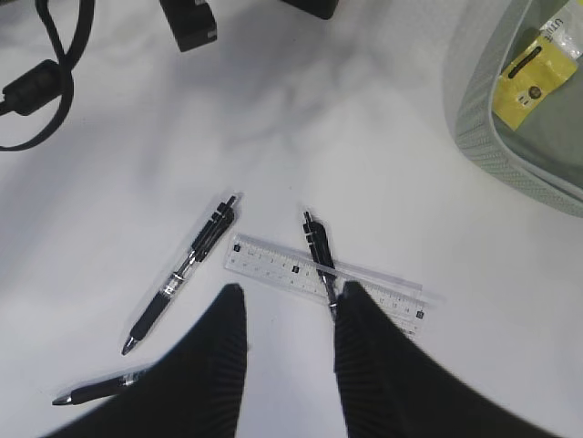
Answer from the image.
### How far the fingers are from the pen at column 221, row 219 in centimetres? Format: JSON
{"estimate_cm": 23.4}

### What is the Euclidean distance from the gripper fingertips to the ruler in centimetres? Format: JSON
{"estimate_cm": 23.6}

